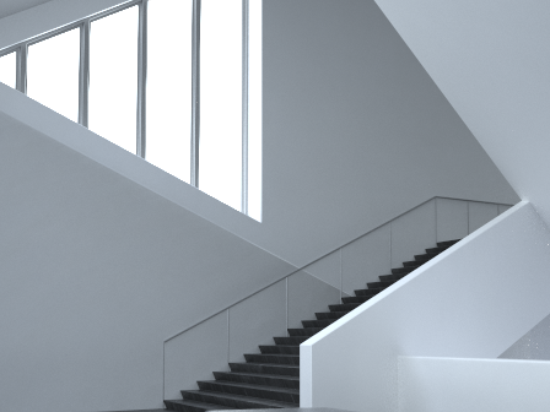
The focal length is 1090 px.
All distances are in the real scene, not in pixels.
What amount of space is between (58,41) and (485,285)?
30.5 feet

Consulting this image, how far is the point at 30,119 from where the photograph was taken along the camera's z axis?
19643 mm

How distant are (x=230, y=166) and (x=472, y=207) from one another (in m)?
6.88

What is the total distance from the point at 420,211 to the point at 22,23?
10.4 metres

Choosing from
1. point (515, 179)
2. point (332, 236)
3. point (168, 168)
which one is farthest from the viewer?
point (332, 236)

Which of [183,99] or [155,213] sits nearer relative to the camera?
[155,213]

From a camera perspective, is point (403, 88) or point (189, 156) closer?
point (189, 156)

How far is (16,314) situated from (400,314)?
7.09 metres

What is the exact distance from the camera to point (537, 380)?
41.5ft

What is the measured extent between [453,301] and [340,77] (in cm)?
863

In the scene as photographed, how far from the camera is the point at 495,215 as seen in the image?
27.1 metres

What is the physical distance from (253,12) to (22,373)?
9.16 metres

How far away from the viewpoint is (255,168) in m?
22.9

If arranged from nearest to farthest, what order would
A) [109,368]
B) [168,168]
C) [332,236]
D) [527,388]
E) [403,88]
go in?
[527,388]
[109,368]
[168,168]
[332,236]
[403,88]

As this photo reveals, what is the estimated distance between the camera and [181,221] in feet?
70.2

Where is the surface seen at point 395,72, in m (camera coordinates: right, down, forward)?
(2.83, -3.12, 25.43)

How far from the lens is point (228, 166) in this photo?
2300 centimetres

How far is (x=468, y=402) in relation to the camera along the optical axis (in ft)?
46.0

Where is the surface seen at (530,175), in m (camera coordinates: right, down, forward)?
(4.21, -0.49, 17.81)

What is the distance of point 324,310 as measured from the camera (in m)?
23.4

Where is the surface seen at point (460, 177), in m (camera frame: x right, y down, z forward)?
(4.55, -0.70, 26.49)

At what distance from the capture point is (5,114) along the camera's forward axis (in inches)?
762

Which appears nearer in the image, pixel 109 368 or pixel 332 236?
pixel 109 368
